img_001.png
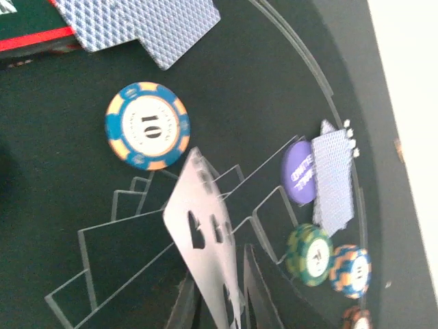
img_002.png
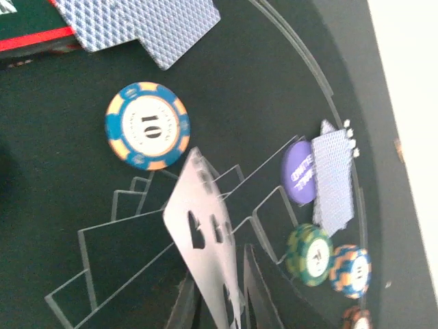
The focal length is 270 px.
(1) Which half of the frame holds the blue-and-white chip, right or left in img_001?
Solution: Left
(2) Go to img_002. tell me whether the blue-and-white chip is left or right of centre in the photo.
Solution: Left
